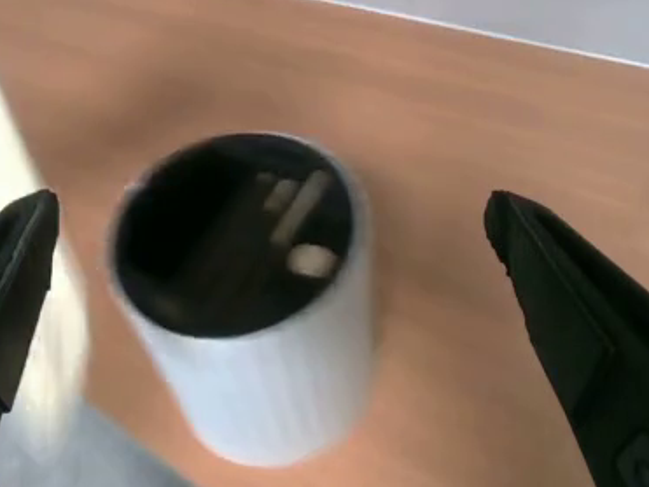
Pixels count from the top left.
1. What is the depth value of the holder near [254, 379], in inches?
approx. 12.7in
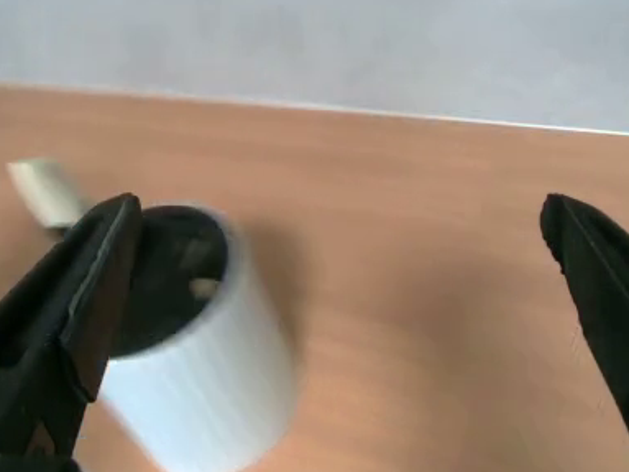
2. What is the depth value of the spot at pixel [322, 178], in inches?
approx. 29.9in
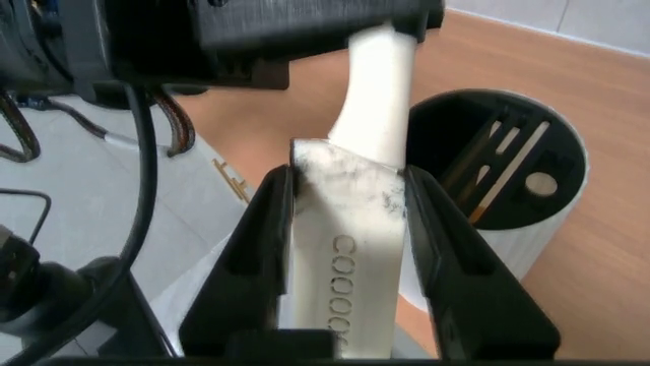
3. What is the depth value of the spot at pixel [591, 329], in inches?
approx. 13.6in
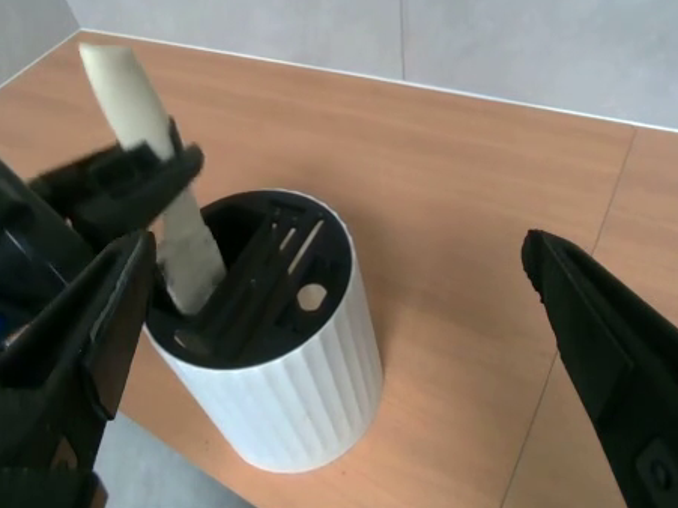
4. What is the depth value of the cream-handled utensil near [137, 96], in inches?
approx. 9.8in
